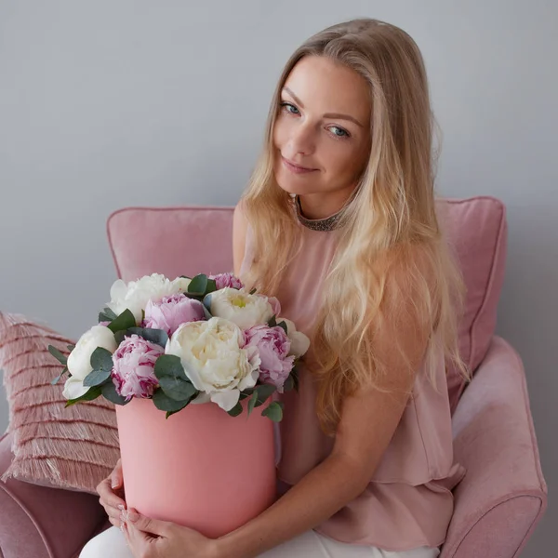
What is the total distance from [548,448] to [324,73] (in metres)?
1.38

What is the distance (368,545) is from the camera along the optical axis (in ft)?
4.16

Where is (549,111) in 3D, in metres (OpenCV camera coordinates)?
(0.68, -0.42, 1.81)

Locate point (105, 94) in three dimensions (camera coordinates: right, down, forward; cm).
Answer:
(-49, -52, 202)

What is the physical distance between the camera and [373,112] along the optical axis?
122 centimetres

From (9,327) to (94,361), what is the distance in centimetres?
58

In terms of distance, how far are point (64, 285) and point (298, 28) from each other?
1.03 metres

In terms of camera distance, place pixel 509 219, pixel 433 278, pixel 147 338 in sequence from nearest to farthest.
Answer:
pixel 147 338 → pixel 433 278 → pixel 509 219

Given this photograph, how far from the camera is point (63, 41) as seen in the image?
2002mm

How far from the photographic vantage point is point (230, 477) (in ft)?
3.62

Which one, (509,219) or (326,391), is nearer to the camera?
(326,391)

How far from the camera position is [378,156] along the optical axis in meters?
1.24

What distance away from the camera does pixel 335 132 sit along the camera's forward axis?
4.17 feet

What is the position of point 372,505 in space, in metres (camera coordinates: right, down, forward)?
(0.17, 0.41, 1.30)

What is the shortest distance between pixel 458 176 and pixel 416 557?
3.38ft

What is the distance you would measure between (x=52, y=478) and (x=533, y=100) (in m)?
1.43

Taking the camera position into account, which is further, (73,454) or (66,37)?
(66,37)

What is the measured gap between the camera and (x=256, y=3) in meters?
1.89

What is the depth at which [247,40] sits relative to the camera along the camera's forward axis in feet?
6.30

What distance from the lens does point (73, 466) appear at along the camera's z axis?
4.69 ft

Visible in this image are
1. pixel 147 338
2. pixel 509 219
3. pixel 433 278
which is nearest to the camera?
pixel 147 338

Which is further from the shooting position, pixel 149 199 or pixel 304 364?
pixel 149 199

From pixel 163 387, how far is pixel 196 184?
45.7 inches
